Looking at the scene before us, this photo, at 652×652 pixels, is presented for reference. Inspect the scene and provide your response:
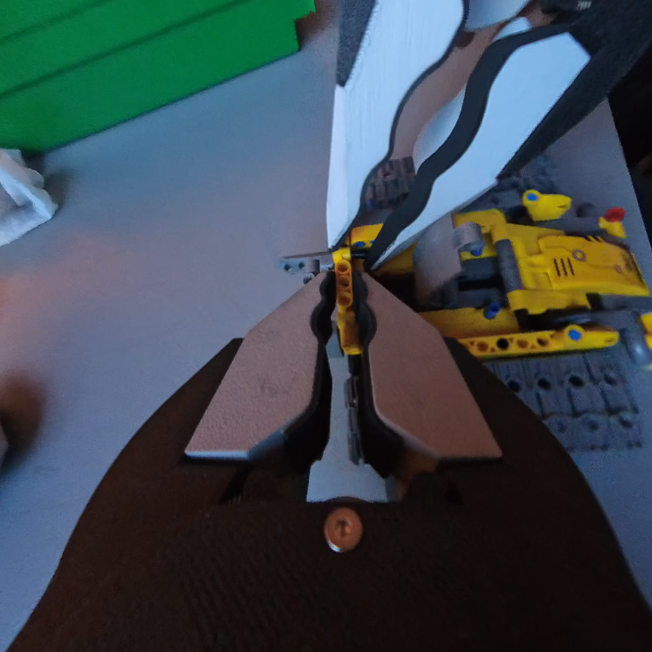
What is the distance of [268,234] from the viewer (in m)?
0.227

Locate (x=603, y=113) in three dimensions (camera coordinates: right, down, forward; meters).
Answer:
(0.196, -0.151, 0.201)

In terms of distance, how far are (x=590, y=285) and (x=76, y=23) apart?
0.340 metres

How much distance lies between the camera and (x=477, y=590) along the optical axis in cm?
4.5

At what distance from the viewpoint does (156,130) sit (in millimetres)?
274

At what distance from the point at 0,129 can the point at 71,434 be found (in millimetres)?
245

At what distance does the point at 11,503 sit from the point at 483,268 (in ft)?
0.968

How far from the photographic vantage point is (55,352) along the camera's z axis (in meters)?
0.232

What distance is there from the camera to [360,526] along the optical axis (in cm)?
5.3

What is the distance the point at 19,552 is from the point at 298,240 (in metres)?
0.241

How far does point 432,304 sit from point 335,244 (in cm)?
5.2

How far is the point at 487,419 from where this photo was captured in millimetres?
70

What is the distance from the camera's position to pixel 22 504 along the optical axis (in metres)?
0.207

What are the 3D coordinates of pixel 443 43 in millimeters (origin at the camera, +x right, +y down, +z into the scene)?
(36, -86, 89)

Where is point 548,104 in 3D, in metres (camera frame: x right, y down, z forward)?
(0.074, -0.074, 0.096)

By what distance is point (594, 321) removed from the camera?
12.5 cm

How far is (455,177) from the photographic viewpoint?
0.374 feet

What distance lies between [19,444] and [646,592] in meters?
0.344
